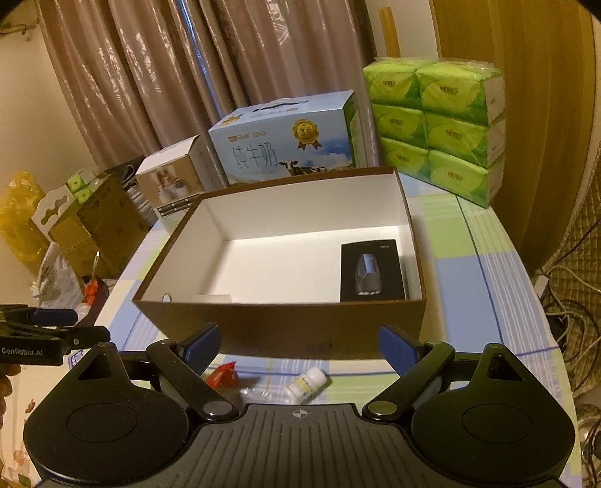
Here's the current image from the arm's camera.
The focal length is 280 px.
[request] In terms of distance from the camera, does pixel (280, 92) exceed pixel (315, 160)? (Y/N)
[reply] Y
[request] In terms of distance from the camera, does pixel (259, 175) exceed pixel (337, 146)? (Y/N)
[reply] Y
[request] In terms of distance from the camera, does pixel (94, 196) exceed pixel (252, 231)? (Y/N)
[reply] Y
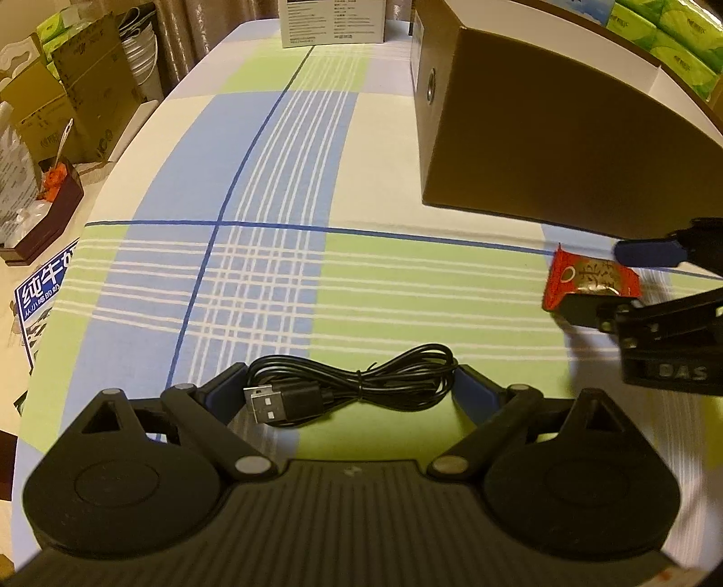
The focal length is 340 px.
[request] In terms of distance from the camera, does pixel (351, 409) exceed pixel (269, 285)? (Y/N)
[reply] N
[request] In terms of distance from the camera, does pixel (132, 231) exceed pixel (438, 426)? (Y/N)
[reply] Y
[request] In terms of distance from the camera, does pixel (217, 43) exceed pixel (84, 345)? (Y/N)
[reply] Y
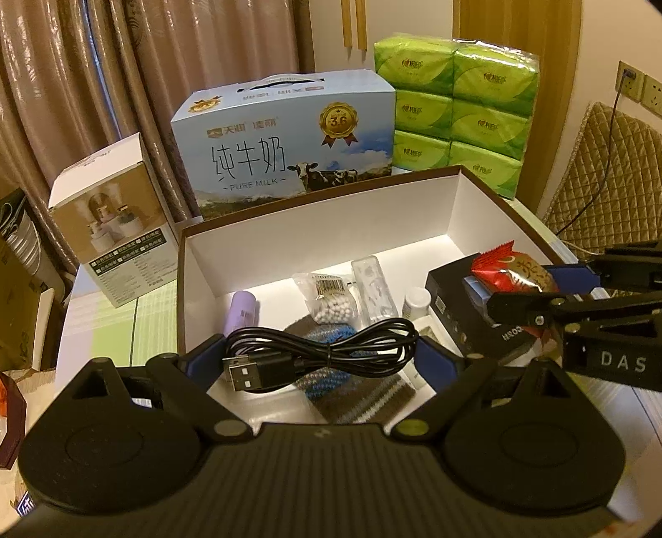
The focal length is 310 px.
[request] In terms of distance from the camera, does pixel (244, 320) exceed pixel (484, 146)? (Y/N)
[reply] N
